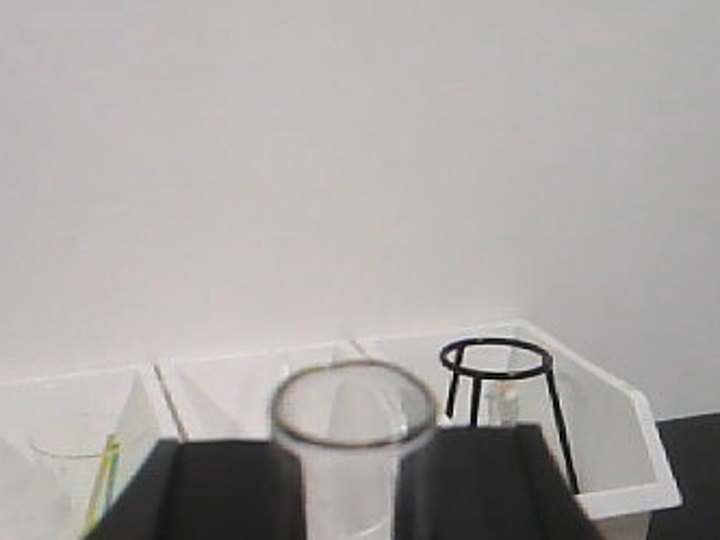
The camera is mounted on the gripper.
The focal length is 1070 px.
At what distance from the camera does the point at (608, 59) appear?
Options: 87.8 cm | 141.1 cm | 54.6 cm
87.8 cm
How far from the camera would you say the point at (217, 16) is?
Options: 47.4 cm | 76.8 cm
76.8 cm
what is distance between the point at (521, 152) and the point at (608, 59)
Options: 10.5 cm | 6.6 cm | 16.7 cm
10.5 cm
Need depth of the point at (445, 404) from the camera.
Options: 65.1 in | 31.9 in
31.9 in
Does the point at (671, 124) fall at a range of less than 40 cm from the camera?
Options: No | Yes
No
